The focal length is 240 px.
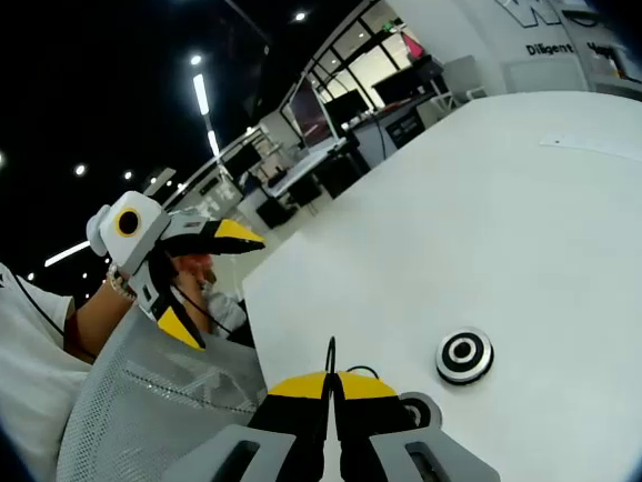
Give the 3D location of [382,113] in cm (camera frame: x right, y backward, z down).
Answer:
(54.0, -185.4, -116.4)

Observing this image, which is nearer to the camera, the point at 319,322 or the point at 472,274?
the point at 472,274

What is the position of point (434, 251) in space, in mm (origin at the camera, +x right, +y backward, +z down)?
(130, -247, 11)

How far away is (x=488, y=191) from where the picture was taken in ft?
0.861

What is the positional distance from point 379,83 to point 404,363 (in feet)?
10.583

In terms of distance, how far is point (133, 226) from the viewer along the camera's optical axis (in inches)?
6.79

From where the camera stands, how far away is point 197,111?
110.08 inches

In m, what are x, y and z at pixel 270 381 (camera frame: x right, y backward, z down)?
(-0.061, -0.235, 0.163)

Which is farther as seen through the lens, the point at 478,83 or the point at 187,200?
the point at 187,200

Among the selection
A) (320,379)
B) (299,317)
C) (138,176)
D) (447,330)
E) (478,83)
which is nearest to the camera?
(320,379)

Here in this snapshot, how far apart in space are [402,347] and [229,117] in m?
4.515

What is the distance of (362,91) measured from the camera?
9.808 ft

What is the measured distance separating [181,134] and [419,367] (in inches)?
163.59

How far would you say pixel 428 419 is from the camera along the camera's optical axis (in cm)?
10.3

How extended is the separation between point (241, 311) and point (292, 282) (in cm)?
54.9

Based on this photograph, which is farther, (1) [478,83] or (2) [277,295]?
(1) [478,83]

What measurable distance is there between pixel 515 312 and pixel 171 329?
0.936ft

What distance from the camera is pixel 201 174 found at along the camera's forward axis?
4.174 meters

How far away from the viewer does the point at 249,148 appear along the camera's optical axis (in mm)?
2974

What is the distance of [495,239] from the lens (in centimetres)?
19.9

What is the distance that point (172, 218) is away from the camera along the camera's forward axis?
0.215 meters

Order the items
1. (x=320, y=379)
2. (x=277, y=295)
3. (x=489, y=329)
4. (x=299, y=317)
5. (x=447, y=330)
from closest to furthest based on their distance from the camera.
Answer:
(x=320, y=379), (x=489, y=329), (x=447, y=330), (x=299, y=317), (x=277, y=295)

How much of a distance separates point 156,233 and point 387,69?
327.9 cm
